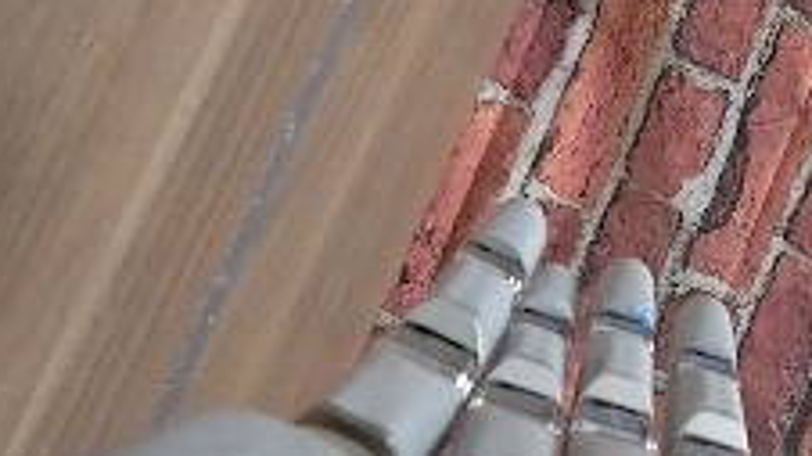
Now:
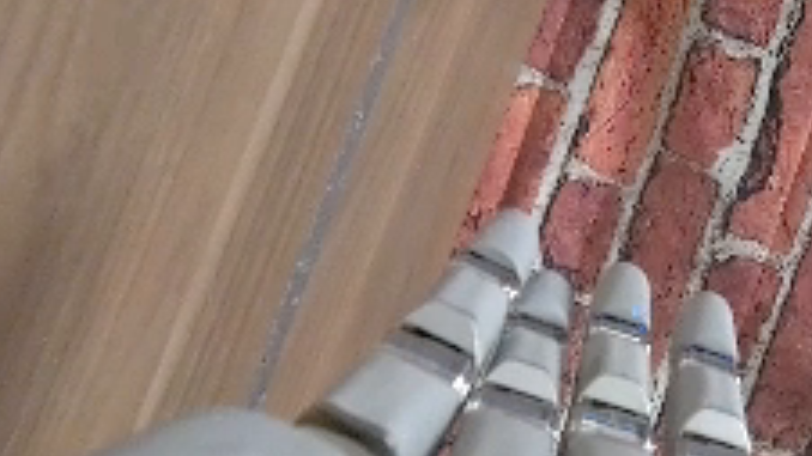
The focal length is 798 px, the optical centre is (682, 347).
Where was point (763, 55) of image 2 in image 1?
[733, 88]
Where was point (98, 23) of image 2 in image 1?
out of view
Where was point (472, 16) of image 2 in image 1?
[428, 29]
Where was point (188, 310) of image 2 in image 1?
[74, 331]
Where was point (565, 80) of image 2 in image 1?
[530, 98]
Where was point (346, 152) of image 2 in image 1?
[275, 166]
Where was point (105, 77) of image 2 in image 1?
out of view
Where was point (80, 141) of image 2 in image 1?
out of view
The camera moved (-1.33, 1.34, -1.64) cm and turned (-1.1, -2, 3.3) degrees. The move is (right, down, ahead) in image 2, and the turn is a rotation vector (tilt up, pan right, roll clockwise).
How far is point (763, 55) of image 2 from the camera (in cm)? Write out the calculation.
In image 1: (733, 88)
Lens distortion: small, but non-square pixels can throw off triangulation
Estimated depth ≈ 62.0 cm
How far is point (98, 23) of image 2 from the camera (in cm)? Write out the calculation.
In image 1: out of view, so can't triangulate
Estimated depth ≈ 19.6 cm
